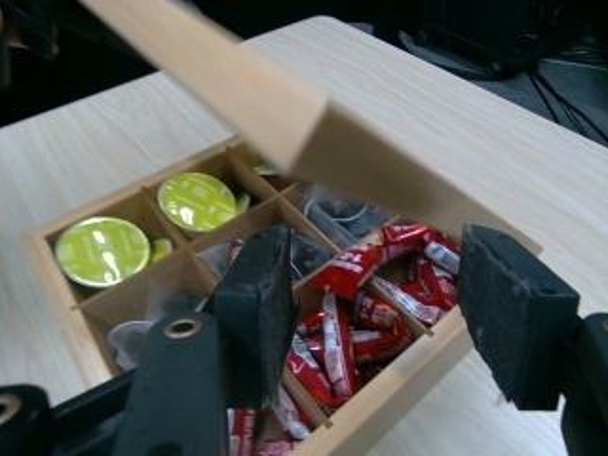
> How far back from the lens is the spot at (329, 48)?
Its depth is about 23.3 inches.
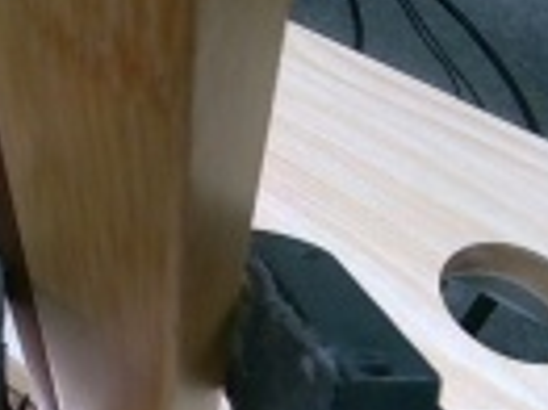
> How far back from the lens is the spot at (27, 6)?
Its depth is about 2.6 inches.
